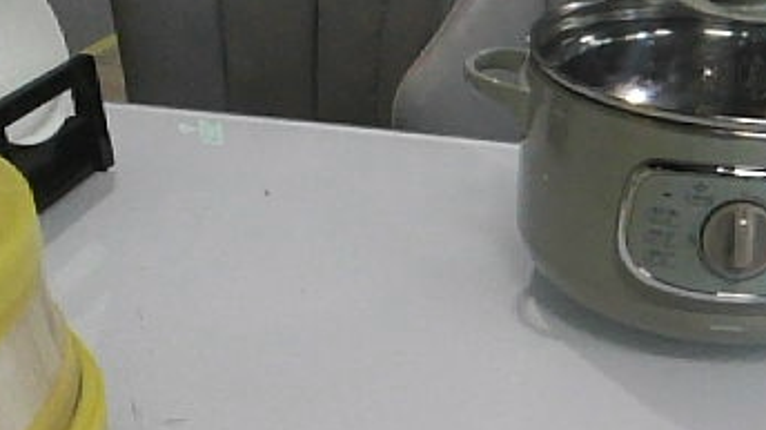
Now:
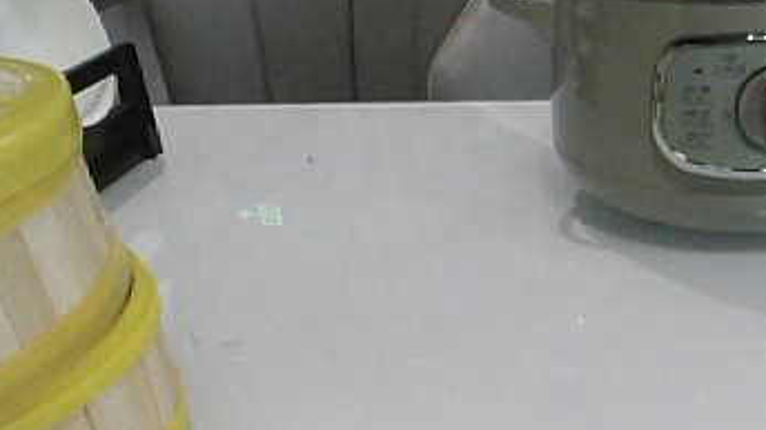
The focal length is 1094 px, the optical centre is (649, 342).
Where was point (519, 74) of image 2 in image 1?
[487, 104]
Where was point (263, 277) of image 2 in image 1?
[211, 338]
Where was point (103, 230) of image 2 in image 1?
[56, 341]
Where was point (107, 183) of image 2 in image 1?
[54, 200]
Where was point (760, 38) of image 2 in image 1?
[729, 172]
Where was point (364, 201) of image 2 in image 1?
[319, 251]
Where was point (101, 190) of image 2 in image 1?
[47, 206]
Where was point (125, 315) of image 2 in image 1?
out of view
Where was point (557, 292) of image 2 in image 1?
[506, 389]
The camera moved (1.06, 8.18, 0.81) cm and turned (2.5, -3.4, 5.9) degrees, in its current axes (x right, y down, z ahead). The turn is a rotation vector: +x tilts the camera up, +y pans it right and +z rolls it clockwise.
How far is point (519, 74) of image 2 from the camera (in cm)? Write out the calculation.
In image 1: (487, 104)
Lens distortion: small
Corrected for the turn = (487, 104) rotated by (-2.5, 3.4, -5.9) degrees = (533, 169)
Disparity in y = 169 - 74 = 95 px
Pixels from centre = 169 - 342 = -173 px
Depth = (focal length * move down - pixels from centre * move ahead) / disparity = (1094 * 8.18 - (-173) * 0.81) / 95 = (8948.92 - (-140.13)) / 95 = 9089.05 / 95 = 95.7 cm
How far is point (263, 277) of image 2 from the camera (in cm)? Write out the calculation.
In image 1: (211, 338)
Lens distortion: small
Corrected for the turn = (211, 338) rotated by (-2.5, 3.4, -5.9) degrees = (288, 426)
Disparity in y = 426 - 277 = 149 px
Pixels from centre = 426 - 342 = 84 px
Depth = (focal length * move down - pixels from centre * move ahead) / disparity = (1094 * 8.18 - 84 * 0.81) / 149 = (8948.92 - 68.04) / 149 = 8880.88 / 149 = 59.6 cm
